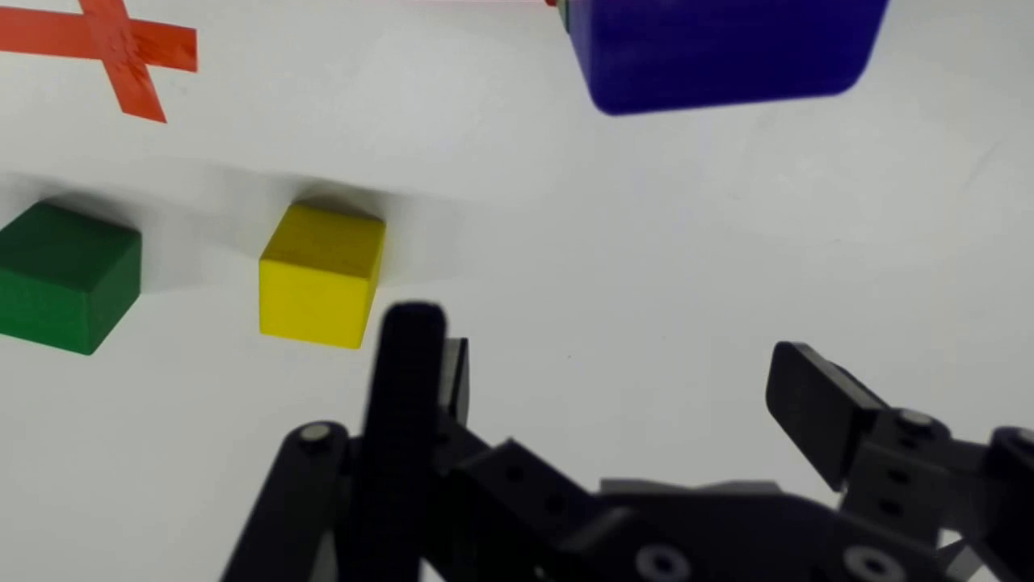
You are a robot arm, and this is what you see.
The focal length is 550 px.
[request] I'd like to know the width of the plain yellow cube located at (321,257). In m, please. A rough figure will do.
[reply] 0.05
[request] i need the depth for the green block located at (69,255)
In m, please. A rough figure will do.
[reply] 0.27
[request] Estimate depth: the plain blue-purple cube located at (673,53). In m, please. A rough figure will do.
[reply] 0.10
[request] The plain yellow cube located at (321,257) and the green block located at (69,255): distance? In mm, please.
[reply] 126
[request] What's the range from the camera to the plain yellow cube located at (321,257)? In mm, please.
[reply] 259
